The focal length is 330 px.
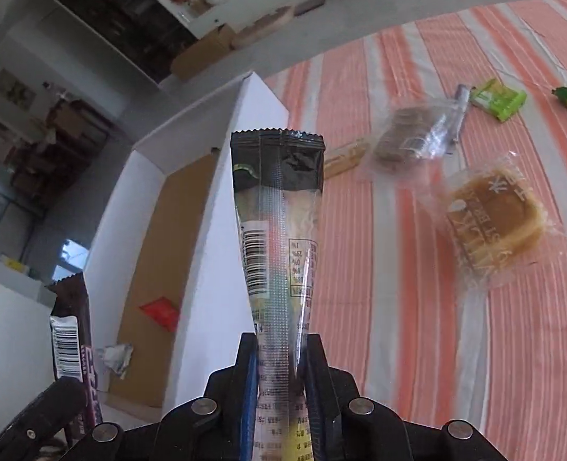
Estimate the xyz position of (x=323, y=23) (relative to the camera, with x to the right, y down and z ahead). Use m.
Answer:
(0.274, -1.409, 1.876)

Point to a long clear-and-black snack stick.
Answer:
[278, 238]

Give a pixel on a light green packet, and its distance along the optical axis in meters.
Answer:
[499, 101], 0.287 meters

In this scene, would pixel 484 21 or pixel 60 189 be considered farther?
pixel 60 189

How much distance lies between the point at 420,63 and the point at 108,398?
69.0 centimetres

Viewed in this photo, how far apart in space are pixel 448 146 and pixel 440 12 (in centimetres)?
159.0

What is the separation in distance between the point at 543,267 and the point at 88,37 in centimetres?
501.7

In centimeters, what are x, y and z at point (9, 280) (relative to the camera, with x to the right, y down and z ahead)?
(-266.2, 41.1, 230.2)

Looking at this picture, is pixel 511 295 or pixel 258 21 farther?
pixel 258 21

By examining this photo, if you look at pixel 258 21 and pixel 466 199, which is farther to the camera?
pixel 258 21

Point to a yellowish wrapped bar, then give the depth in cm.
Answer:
[344, 159], 36.8 cm

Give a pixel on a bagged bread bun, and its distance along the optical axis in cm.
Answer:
[494, 222], 20.4 cm

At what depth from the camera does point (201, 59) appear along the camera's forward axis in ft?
8.537

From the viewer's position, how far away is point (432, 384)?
0.213m

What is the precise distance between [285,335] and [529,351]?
0.209 metres

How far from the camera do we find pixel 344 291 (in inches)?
11.84

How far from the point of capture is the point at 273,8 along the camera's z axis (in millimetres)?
2353

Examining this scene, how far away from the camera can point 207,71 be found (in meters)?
2.610

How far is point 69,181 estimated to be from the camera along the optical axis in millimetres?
3901

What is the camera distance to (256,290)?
10.3 centimetres

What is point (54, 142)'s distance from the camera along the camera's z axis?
3300mm
